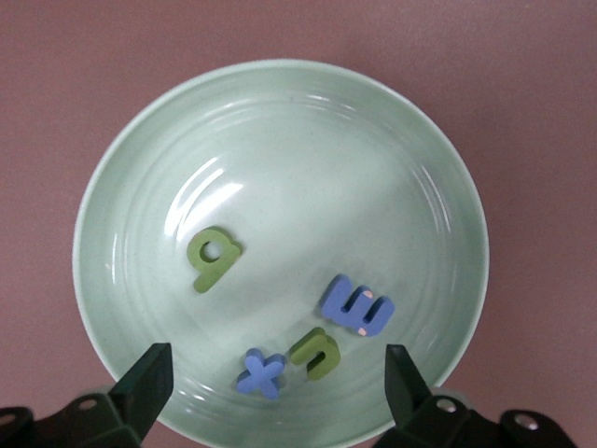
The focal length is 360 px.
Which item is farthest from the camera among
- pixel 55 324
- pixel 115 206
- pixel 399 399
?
pixel 55 324

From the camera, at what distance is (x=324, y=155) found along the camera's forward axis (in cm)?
18.5

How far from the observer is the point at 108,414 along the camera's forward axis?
0.100 m

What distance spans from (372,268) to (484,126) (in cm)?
9.6

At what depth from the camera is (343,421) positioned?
0.204m

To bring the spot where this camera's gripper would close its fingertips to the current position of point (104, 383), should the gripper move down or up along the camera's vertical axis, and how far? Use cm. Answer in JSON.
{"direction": "down", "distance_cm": 2.9}

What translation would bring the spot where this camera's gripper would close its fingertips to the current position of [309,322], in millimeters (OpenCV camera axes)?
(15, -9, 39)

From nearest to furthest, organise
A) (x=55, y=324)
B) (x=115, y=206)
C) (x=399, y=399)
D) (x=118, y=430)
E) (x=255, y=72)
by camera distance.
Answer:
1. (x=118, y=430)
2. (x=399, y=399)
3. (x=255, y=72)
4. (x=115, y=206)
5. (x=55, y=324)

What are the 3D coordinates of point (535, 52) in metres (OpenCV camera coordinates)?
(0.120, -0.090, 0.184)

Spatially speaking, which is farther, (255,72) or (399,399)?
(255,72)

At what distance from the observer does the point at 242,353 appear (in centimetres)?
20.6

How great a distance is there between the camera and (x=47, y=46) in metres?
0.175

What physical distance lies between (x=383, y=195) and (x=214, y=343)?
0.125 metres

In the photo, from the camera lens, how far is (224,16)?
0.176 meters

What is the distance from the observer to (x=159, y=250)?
0.625 ft

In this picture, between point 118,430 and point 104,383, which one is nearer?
point 118,430

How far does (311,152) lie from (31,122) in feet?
0.468

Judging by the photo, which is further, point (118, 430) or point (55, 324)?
point (55, 324)

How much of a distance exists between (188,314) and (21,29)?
163 mm

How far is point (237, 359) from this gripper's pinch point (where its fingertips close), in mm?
51

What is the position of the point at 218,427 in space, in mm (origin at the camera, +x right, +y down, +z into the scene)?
(-46, 111, 199)

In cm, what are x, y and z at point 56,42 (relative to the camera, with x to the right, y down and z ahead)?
(-12.0, -9.1, 17.5)

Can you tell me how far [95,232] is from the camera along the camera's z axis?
17.2 centimetres

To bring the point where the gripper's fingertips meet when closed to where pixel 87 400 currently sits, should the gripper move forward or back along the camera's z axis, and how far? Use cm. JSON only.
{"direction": "back", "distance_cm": 5.9}

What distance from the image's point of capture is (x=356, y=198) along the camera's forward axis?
7.50 inches

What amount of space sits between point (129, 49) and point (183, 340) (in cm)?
15.4

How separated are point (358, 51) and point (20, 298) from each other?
0.225 metres
